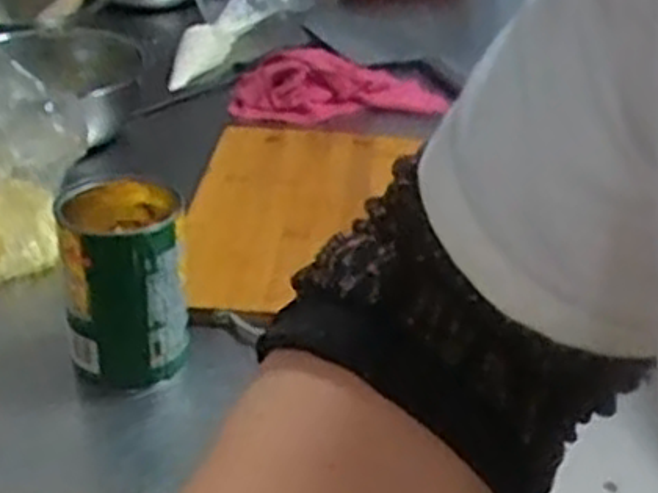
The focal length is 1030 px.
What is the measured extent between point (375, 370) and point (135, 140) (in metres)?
0.702

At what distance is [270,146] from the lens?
0.886 meters

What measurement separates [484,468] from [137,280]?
318mm

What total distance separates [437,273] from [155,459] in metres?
0.307

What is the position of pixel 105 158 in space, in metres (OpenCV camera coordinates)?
(-0.199, -0.079, 0.930)

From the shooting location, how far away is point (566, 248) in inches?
11.48

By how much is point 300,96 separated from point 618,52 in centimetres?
74.6

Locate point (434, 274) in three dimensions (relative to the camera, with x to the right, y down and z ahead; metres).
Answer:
(0.033, 0.009, 0.321)

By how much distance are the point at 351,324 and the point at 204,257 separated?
17.08 inches

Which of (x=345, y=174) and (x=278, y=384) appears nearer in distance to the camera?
(x=278, y=384)

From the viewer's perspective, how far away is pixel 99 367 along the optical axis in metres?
0.611

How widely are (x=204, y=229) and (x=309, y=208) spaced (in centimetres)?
8.0

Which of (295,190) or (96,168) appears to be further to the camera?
(96,168)

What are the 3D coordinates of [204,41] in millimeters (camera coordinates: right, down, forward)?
(-131, -217, 1091)

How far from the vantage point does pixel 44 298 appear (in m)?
0.772

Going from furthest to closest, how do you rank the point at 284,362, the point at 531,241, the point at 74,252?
the point at 74,252 > the point at 284,362 > the point at 531,241

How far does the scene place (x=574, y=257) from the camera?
0.292 metres

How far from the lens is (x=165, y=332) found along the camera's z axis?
2.064 feet

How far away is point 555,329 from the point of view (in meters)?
0.313

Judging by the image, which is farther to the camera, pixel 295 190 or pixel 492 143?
pixel 295 190

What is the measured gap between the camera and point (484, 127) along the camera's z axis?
1.013 feet

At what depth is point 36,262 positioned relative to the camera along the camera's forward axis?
74.2 centimetres

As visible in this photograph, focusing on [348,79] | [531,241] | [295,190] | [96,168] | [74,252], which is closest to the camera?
[531,241]
